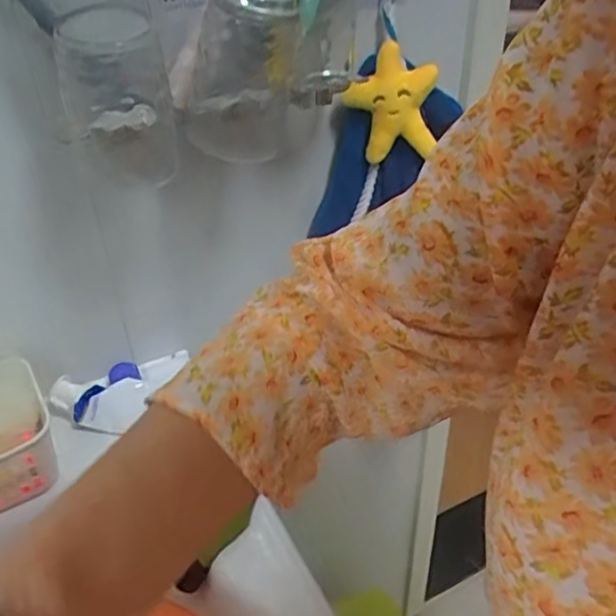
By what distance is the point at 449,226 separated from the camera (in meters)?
0.261

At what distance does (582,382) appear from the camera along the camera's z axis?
0.699 ft

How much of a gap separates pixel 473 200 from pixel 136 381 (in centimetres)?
42.1

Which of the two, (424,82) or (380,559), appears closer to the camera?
(424,82)

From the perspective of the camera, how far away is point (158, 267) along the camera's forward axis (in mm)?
652

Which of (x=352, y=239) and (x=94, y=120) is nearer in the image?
(x=352, y=239)

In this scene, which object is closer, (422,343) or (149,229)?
(422,343)

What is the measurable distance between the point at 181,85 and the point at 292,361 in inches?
10.22

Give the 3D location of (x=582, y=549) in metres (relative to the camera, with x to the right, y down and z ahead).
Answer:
(0.095, 0.083, 0.217)

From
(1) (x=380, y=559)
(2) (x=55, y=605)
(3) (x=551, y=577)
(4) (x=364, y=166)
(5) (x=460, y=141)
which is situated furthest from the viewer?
(1) (x=380, y=559)

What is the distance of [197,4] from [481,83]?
327 mm

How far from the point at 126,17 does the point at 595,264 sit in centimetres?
34.8

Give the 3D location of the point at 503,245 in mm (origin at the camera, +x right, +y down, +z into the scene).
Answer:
(77, -25, 250)

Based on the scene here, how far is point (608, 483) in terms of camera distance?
0.694ft

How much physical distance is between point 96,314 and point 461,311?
515 mm

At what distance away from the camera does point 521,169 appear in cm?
24.0

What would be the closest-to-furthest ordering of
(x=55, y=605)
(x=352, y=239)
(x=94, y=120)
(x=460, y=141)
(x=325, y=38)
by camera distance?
(x=55, y=605) → (x=460, y=141) → (x=352, y=239) → (x=94, y=120) → (x=325, y=38)

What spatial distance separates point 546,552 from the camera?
9.08 inches

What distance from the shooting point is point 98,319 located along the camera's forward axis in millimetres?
703

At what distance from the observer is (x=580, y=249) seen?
0.222m

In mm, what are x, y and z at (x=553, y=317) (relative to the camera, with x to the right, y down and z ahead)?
(93, 4, 238)

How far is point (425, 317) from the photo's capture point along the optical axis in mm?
283

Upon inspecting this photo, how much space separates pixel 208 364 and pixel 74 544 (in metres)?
0.098
